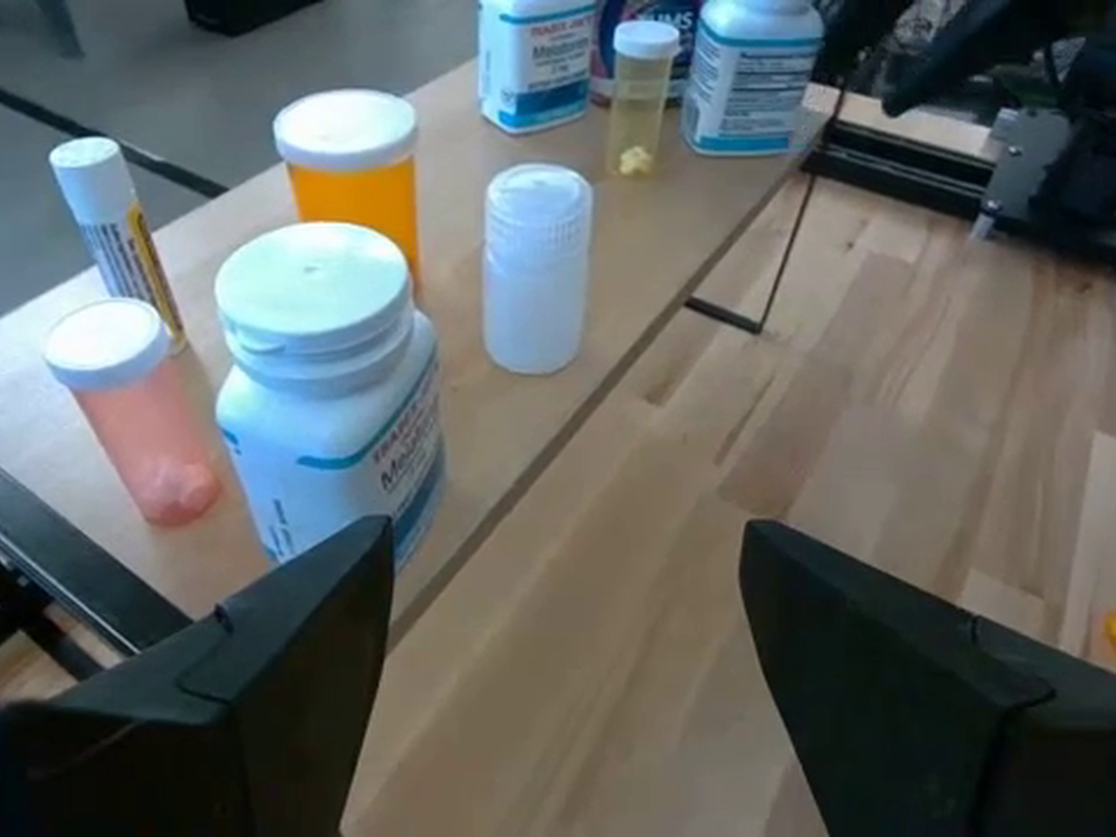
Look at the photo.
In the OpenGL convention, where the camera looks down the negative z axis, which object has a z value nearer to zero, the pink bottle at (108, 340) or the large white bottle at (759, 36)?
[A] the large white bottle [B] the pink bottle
B
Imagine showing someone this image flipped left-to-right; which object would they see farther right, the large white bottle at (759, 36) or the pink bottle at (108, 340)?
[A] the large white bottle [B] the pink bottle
B
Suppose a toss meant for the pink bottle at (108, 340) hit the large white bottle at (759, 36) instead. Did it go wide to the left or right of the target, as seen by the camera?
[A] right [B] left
A
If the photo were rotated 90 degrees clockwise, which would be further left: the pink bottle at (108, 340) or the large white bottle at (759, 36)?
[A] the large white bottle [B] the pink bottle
B
